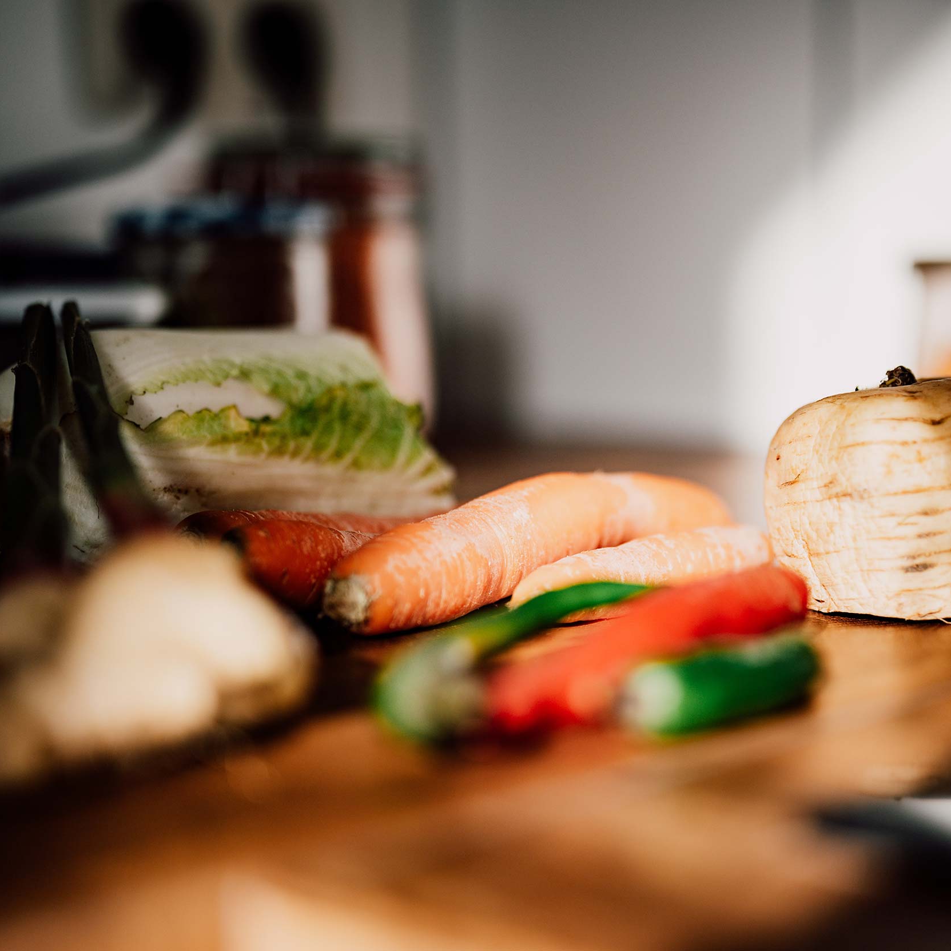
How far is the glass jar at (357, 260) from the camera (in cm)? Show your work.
Edges: (206, 165), (435, 409)
Actual size ≈ 14.4 cm
Size in the image = √((435 - 206)² + (409 - 165)²) = 335 px
Focal length ≈ 2790 px
Depth = focal length × actual size / size in the image = 2790 × 14.4 / 335 = 119.9 cm
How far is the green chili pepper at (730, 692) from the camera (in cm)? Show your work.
Edges: (617, 709), (820, 664)
Actual size ≈ 5.6 cm
Size in the image = √((820 - 617)² + (709 - 664)²) = 208 px
Depth = focal length × actual size / size in the image = 2790 × 5.6 / 208 = 75.1 cm
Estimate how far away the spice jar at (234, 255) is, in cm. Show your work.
Edges: (112, 244), (329, 254)
Actual size ≈ 8.9 cm
Size in the image = √((329 - 112)² + (254 - 244)²) = 217 px
Depth = focal length × actual size / size in the image = 2790 × 8.9 / 217 = 114.4 cm
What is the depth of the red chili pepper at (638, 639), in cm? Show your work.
Edges: (489, 726), (795, 573)
Actual size ≈ 9.8 cm
Size in the image = √((795 - 489)² + (726 - 573)²) = 342 px
Depth = focal length × actual size / size in the image = 2790 × 9.8 / 342 = 79.9 cm
